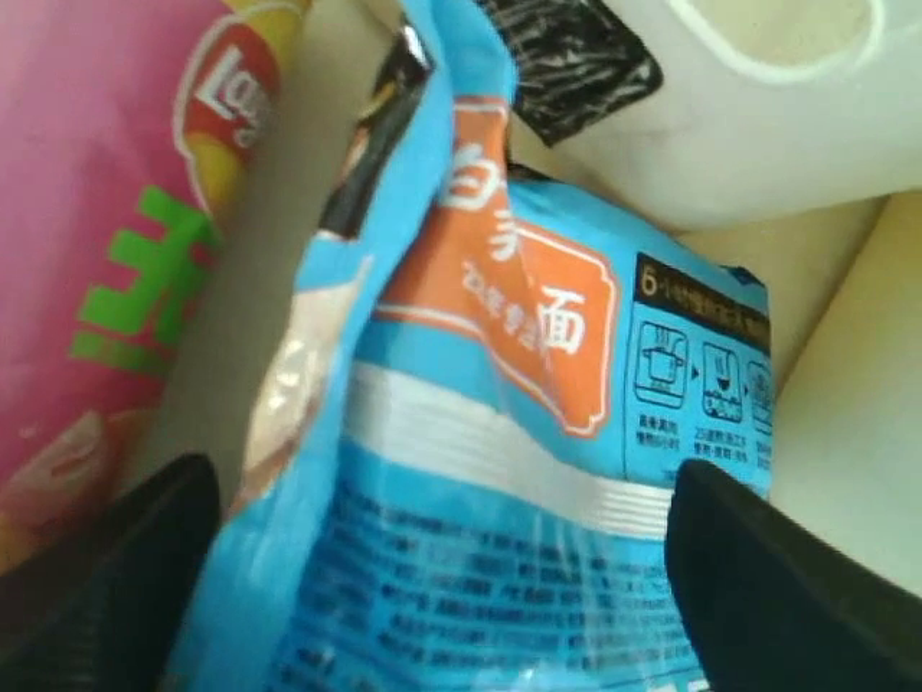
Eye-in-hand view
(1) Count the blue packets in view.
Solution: There is one blue packet.
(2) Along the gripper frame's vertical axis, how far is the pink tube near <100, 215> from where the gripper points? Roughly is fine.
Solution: up by 47 mm
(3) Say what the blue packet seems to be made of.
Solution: It seems to be made of thin, shiny plastic film.
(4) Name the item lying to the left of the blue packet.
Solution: A pink snack package with a round red and yellow logo is to the left of the blue packet.
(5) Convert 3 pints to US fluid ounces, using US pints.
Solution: 48 fluid ounces
